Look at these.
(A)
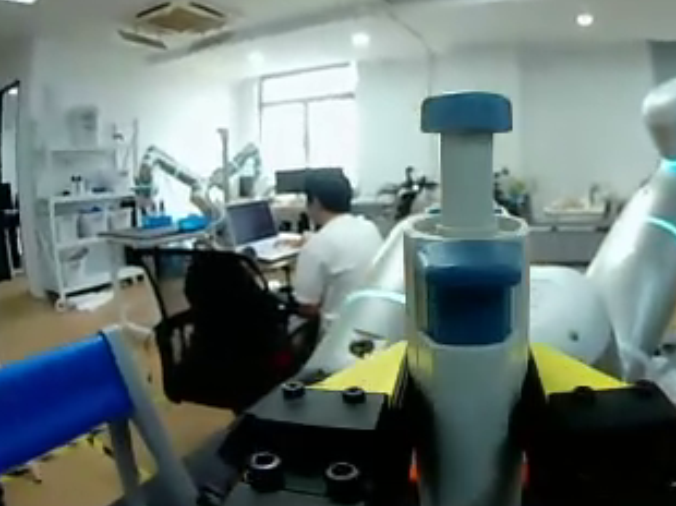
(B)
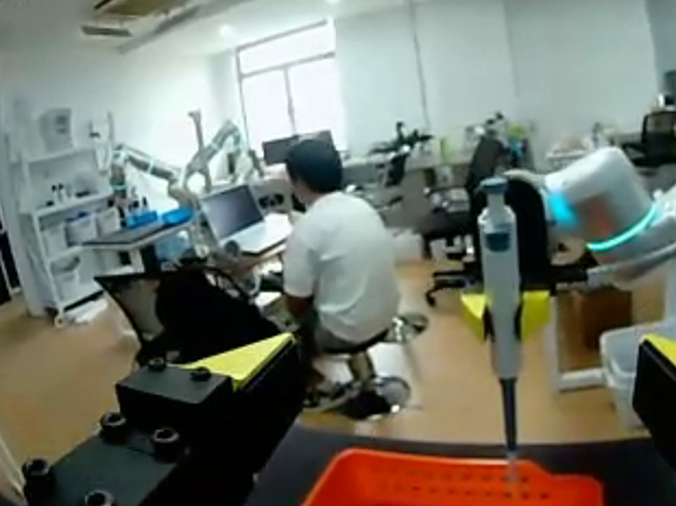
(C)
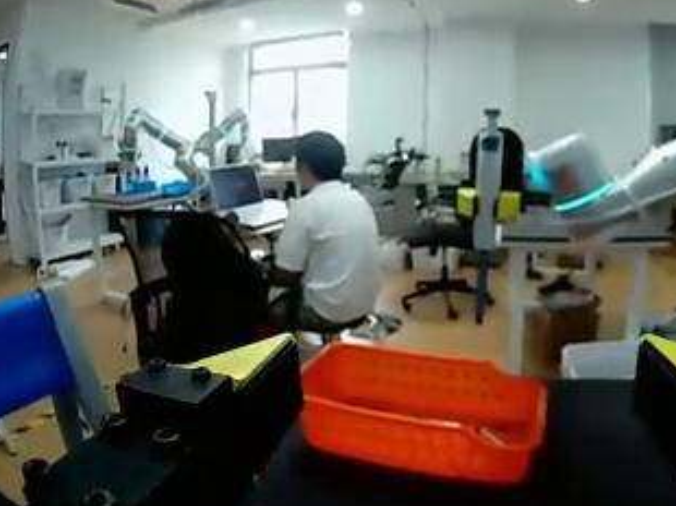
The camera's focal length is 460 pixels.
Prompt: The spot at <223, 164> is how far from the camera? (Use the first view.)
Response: 10.6 feet

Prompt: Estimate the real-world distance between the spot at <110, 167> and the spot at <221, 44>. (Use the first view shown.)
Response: 5.9 feet

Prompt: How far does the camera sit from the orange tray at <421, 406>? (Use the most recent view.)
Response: 2.0 feet

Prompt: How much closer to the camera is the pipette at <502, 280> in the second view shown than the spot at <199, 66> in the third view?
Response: 18.0 feet

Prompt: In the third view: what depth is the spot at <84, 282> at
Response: 11.8 feet

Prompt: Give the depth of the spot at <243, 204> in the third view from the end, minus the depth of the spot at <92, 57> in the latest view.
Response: -6.0 feet

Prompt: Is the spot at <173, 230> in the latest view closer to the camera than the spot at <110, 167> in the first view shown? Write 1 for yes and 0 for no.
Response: 1

